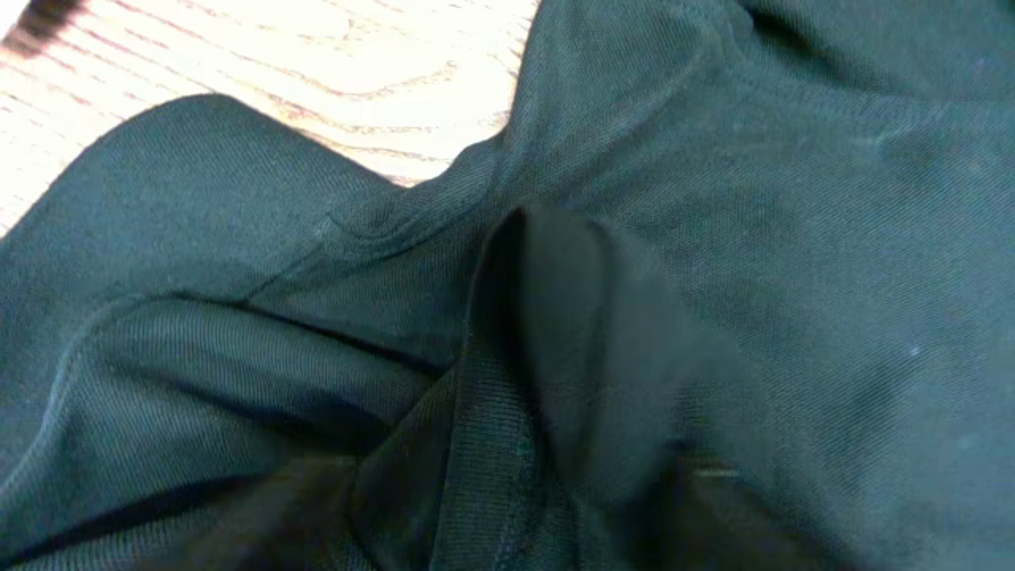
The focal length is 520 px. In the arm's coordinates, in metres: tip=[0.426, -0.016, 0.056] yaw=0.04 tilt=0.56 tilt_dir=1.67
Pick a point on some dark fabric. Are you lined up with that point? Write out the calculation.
Dark fabric: at (692, 276)
Going straight down, the gripper lands at: (512, 425)
Gap right in the picture ≈ 0.053 m
Gap up in the picture ≈ 0.043 m
Picture right, in the arm's axes = (cos(yaw), sin(yaw)) = (cos(0.04), sin(0.04)) = (0.999, 0.040)
Picture up, in the arm's axes = (-sin(yaw), cos(yaw)) = (-0.040, 0.999)
Move = gap right * picture right + gap up * picture up = 0.053 * (0.999, 0.040) + 0.043 * (-0.040, 0.999) = (0.051, 0.045) m
New position = tip + move = (0.426, -0.016) + (0.051, 0.045) = (0.477, 0.029) m
Length of the move = sqrt(0.051^2 + 0.045^2) = 0.068 m
Lined up (within 0.02 m)? 0.068 >= 0.02, so no
